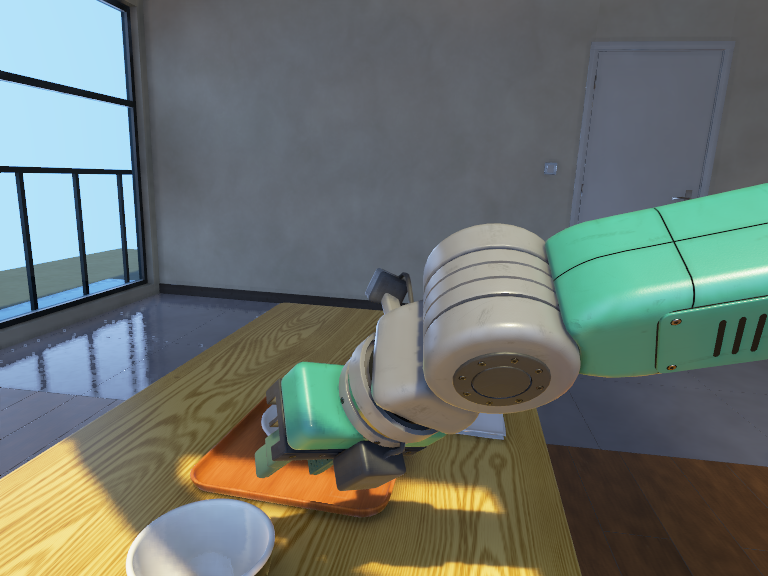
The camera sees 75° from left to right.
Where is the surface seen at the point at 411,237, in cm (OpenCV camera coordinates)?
(21.8, -39.9, 393.3)

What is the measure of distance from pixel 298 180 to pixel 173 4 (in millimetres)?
1657

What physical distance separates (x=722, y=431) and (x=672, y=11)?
2.726 metres

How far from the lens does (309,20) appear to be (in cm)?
372.9

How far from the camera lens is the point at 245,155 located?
4032mm

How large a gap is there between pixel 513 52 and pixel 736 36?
142.7cm

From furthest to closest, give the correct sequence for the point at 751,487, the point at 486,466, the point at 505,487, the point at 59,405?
the point at 59,405 → the point at 751,487 → the point at 486,466 → the point at 505,487

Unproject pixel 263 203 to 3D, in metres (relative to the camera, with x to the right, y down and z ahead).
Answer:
(-0.991, -0.695, 4.090)

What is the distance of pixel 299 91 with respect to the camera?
385.0 centimetres

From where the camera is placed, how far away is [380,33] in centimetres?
366.0

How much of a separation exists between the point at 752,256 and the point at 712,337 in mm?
36

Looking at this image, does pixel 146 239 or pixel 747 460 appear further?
pixel 146 239

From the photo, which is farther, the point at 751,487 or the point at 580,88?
the point at 580,88

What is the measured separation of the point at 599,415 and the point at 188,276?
3.445 metres

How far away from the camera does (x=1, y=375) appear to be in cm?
258.7

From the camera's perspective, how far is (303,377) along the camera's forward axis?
0.293 metres

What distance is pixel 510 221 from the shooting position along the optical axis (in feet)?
12.385

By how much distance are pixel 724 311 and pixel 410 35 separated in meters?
3.900

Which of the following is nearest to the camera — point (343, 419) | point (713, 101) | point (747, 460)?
point (343, 419)

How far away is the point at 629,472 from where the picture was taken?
193.5 cm

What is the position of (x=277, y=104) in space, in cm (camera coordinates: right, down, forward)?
(-83.6, -144.0, 390.1)

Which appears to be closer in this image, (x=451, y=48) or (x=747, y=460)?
(x=747, y=460)

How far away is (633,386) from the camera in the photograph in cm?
277.2
